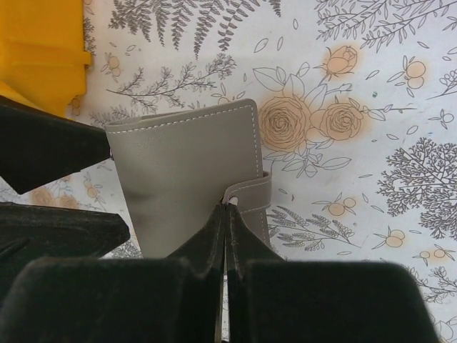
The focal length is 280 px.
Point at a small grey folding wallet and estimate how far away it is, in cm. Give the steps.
Location: (181, 162)
Endpoints: (124, 194), (263, 171)
Size in pixels = √((263 - 124)² + (194 - 171)²) = 141 px
Actual size ≈ 7.4 cm
Depth = focal length × actual size / size in pixels = 280 × 7.4 / 141 = 14.7 cm
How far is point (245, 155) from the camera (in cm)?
14.7
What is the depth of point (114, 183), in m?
0.280
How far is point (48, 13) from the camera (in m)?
0.200
